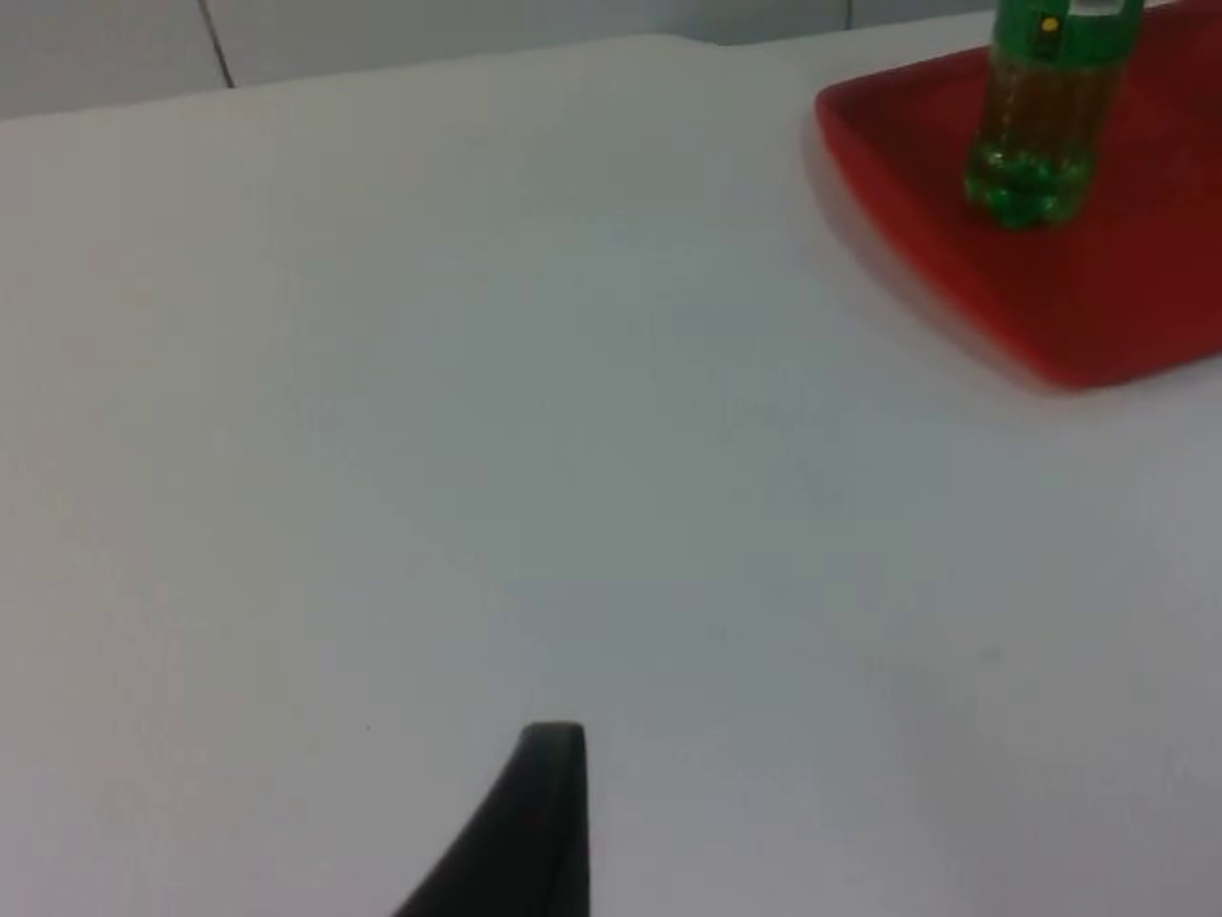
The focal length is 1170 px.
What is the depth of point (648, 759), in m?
0.424
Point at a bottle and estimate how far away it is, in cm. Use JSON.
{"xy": [1062, 52], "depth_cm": 53.2}
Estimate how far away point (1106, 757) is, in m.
0.421
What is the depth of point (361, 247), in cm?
61.8
